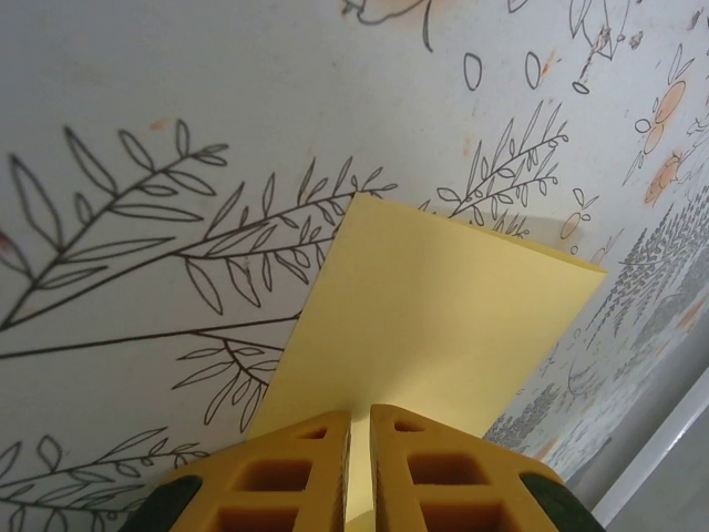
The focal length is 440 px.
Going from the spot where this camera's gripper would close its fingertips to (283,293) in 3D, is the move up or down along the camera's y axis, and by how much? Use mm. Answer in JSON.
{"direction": "up", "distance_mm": 31}

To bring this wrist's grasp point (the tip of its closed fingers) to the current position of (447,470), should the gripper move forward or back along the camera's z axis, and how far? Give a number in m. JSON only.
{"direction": "back", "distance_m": 0.021}

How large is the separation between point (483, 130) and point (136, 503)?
81 mm

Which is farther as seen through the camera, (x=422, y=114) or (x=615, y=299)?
(x=615, y=299)

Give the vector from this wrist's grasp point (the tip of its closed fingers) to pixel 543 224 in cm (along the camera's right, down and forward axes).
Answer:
(4.5, -4.5, 1.1)

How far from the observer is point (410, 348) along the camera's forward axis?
0.307ft

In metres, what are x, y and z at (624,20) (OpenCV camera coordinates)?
(0.051, -0.046, 0.081)

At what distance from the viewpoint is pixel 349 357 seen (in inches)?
3.22

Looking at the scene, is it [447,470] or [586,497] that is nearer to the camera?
[447,470]

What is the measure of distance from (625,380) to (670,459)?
1.358ft

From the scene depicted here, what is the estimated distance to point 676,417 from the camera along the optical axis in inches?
25.12

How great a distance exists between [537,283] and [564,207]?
2.1 cm

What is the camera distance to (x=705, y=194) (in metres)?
0.197

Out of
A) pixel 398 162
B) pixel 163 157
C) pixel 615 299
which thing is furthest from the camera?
pixel 615 299

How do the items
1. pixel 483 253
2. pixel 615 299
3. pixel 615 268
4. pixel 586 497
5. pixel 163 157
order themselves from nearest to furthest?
pixel 163 157 < pixel 483 253 < pixel 615 268 < pixel 615 299 < pixel 586 497

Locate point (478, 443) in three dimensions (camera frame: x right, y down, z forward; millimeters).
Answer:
(22, 30, 73)

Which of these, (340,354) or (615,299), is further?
(615,299)

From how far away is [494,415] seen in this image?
6.15 inches

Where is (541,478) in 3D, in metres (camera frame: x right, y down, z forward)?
(0.027, 0.030, 0.062)

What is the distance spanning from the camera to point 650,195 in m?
0.147

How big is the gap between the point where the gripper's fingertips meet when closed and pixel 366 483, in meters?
0.035

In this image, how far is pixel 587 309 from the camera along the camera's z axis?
0.171 meters

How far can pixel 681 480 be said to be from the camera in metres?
0.643

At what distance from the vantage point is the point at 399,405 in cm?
10.5

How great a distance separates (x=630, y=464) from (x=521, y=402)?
2.188ft

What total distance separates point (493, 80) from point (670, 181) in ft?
0.413
